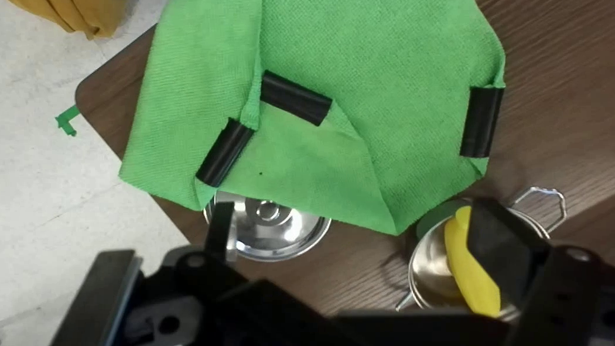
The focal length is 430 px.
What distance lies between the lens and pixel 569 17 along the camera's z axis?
0.286 metres

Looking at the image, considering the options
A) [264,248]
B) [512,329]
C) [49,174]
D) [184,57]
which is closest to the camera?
[512,329]

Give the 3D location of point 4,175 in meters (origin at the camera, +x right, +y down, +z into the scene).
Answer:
(-0.814, 0.006, 1.113)

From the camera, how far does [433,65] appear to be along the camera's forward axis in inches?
11.45

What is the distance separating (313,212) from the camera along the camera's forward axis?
32.4 cm

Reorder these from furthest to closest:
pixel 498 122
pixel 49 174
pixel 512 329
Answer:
1. pixel 49 174
2. pixel 498 122
3. pixel 512 329

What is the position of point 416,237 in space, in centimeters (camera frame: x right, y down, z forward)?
(9.0, 5.4, 36.3)

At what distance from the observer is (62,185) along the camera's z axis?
3.695ft

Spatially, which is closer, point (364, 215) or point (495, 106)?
point (495, 106)

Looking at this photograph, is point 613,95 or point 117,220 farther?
point 117,220

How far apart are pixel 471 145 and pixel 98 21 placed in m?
0.858

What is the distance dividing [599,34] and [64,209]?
4.056 ft

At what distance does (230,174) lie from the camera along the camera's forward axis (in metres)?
0.320

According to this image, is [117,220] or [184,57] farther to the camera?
[117,220]

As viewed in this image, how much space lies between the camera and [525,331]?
8.2cm

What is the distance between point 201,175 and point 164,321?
0.207 m

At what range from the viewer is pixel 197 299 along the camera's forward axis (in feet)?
0.335

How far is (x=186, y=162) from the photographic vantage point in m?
0.309

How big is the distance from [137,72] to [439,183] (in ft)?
0.771

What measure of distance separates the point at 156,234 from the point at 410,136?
1027mm

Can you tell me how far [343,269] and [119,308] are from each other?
296 mm

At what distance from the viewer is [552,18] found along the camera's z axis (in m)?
0.287

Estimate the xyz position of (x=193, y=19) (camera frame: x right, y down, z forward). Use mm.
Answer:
(-75, -102, 280)
